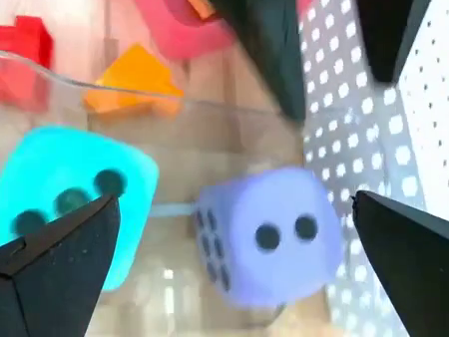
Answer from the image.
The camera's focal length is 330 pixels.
true width of the purple die seen at [267, 221] - 9.7 cm
depth reading for the purple die seen at [267, 221] - 20.0 cm
